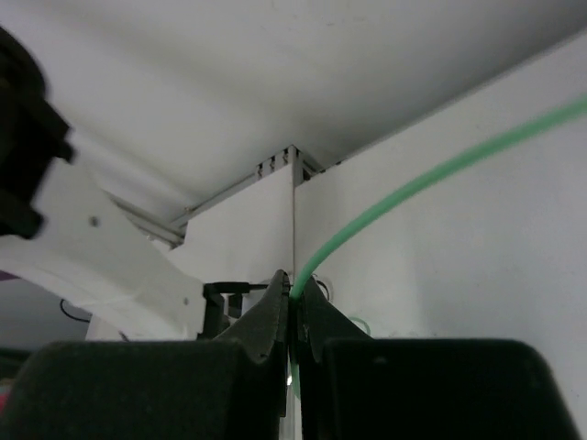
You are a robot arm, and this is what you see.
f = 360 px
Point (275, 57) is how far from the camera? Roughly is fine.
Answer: 499 millimeters
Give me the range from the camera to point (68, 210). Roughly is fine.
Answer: 184 millimeters
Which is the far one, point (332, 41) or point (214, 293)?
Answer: point (332, 41)
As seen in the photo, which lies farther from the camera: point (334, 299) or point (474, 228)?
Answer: point (334, 299)
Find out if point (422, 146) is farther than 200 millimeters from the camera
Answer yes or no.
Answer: yes
